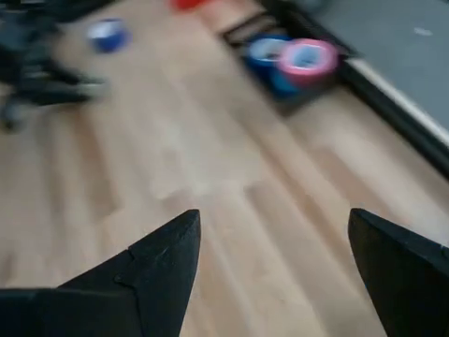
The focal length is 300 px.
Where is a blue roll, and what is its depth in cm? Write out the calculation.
Pixel: (107, 33)
Edges: (92, 43), (125, 27)
Size in pixels = √((125 - 92)² + (43 - 27)²) = 37 px
True size ≈ 6.3 cm
Depth = focal length · true size / size in pixels = 300 · 6.3 / 37 = 51.1 cm
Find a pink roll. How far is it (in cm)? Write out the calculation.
Pixel: (308, 61)
Edges: (278, 63), (337, 63)
Size in pixels = 337 - 278 = 59 px
True size ≈ 7.0 cm
Depth = focal length · true size / size in pixels = 300 · 7.0 / 59 = 35.6 cm
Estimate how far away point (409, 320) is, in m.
0.074
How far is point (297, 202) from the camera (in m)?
0.328
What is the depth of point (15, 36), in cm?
37.7
